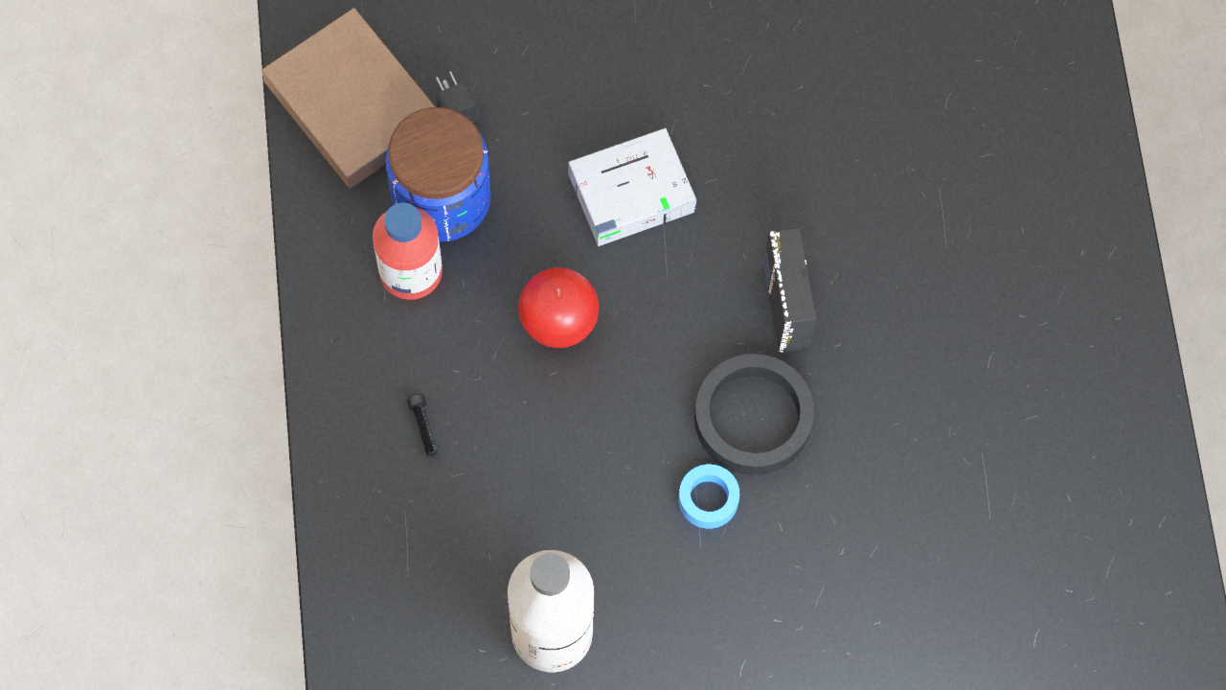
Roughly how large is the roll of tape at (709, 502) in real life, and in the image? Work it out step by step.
True size: about 5.3 cm
Opposite edges: (709, 465), (709, 527)
Size in the image = 527 - 465 = 62 px
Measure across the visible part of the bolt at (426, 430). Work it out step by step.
True size: about 5.3 cm
Opposite edges: (414, 395), (434, 454)
Size in the image = sqrt((434 - 414)^2 + (454 - 395)^2) = 62 px
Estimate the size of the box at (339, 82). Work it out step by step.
True size: about 12.0 cm
Opposite edges: (306, 40), (388, 142)
Size in the image = sqrt((388 - 306)^2 + (142 - 40)^2) = 131 px
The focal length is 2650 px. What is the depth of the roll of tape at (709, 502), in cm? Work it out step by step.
Distance = focal length * true size / size in the image = 2650 * 5.3 / 62 = 226.5 cm
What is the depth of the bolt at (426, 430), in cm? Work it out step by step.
Distance = focal length * true size / size in the image = 2650 * 5.3 / 62 = 226.5 cm
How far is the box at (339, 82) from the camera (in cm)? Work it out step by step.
Distance = focal length * true size / size in the image = 2650 * 12.0 / 131 = 242.7 cm
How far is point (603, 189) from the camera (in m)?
2.28
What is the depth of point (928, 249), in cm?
229.3
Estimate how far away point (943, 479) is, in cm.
222.3
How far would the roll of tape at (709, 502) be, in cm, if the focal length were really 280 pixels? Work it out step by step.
Distance = focal length * true size / size in the image = 280 * 5.3 / 62 = 23.9 cm
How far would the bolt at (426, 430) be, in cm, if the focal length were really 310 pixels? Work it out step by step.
Distance = focal length * true size / size in the image = 310 * 5.3 / 62 = 26.5 cm
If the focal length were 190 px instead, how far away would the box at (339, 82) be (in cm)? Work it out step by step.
Distance = focal length * true size / size in the image = 190 * 12.0 / 131 = 17.4 cm
